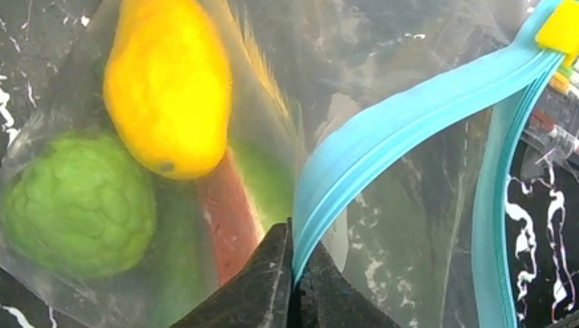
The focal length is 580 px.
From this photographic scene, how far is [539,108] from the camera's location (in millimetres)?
447

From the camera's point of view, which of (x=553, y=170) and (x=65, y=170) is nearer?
(x=65, y=170)

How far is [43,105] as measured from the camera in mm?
316

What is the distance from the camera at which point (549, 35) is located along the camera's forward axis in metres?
0.134

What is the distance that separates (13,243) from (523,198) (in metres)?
0.367

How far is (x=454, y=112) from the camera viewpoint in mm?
123

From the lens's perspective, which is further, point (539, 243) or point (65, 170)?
point (539, 243)

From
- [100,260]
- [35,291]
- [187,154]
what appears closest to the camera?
[187,154]

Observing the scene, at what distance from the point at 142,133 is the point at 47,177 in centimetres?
5.4

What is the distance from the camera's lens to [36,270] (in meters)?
0.312

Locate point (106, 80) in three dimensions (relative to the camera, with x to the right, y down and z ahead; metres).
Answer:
(-0.089, -0.041, 0.283)

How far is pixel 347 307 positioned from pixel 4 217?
0.264m

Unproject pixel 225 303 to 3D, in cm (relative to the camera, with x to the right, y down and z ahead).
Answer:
(-1.0, 2.3, 9.3)

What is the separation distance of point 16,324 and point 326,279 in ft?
0.882

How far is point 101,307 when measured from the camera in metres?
0.320

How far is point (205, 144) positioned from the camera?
0.887 ft

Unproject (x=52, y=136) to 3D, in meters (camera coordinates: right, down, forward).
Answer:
(-0.130, -0.015, 0.318)

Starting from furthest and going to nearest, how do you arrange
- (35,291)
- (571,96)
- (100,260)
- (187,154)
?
(571,96) → (35,291) → (100,260) → (187,154)

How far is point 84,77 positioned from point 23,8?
0.047m

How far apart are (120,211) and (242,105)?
0.082m

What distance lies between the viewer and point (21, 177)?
29.5 cm

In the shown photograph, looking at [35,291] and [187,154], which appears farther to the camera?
[35,291]

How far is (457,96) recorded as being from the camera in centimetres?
12.5
